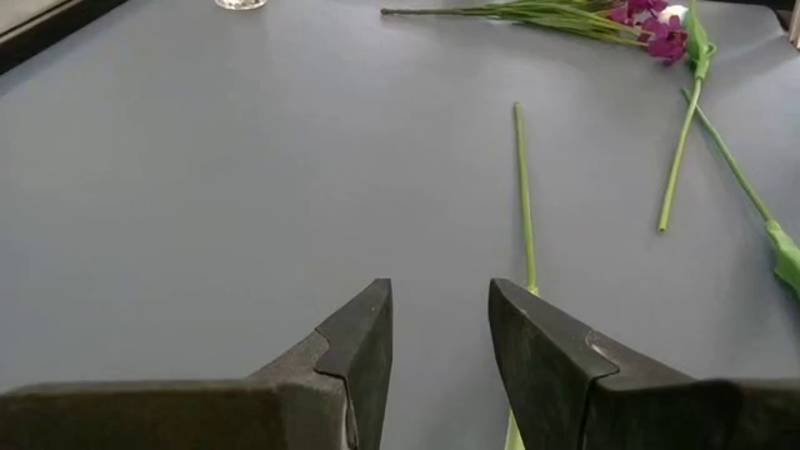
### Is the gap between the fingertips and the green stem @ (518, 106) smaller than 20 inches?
yes

